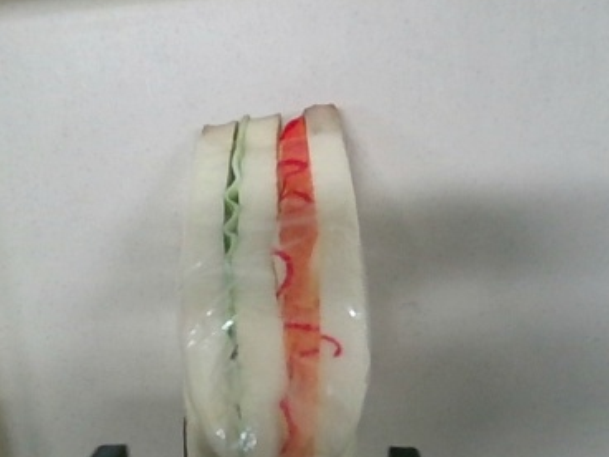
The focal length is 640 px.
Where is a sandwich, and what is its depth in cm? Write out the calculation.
Position in the image: (273, 358)
Endpoints: (185, 376), (367, 371)
Size in the image = √((367 − 185)² + (376 − 371)²) = 182 px
True size ≈ 4.5 cm
Depth = focal length × true size ÷ size in the image = 640 × 4.5 ÷ 182 = 15.8 cm
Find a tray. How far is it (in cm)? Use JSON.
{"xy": [603, 191], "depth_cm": 22.2}
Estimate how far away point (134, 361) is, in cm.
23.8
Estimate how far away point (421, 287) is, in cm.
23.0
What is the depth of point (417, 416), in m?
0.240
